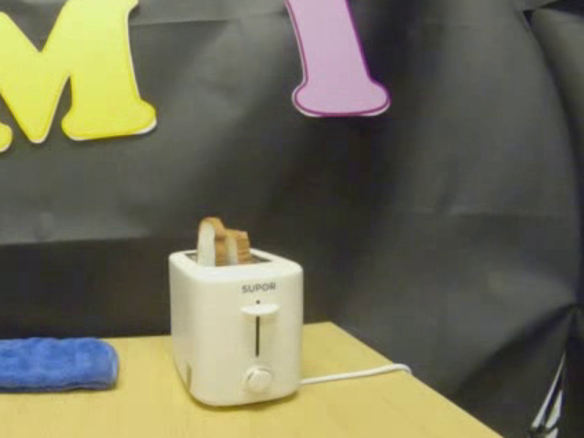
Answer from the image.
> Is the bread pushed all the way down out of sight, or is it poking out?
Poking out of the top
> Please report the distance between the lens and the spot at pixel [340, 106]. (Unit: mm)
roughly 665 mm
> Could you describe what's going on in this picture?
A white toaster with bread sticking out of the top sits on a light wooden table, with a rolled or folded blue cloth to its left. Behind the table hangs a dark, wrinkled backdrop decorated with large yellow and purple letters.
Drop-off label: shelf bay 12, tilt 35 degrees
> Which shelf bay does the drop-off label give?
Bay 12
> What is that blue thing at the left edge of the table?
It looks like a rolled or folded blue cloth.
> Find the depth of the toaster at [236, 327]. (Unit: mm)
roughly 428 mm
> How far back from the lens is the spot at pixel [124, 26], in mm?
roughly 641 mm
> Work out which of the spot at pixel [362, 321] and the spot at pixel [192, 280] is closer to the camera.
the spot at pixel [192, 280]
